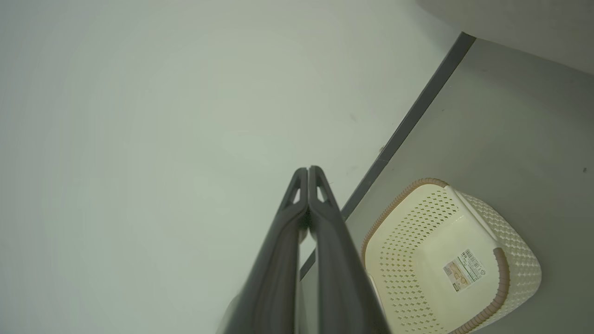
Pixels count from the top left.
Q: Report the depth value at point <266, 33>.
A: about 475 mm
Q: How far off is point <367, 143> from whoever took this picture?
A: about 702 mm
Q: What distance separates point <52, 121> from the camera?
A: about 501 mm
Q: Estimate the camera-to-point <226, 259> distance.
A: about 929 mm
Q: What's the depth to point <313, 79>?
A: about 553 mm
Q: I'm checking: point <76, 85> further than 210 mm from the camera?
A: yes
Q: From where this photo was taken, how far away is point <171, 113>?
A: about 555 mm
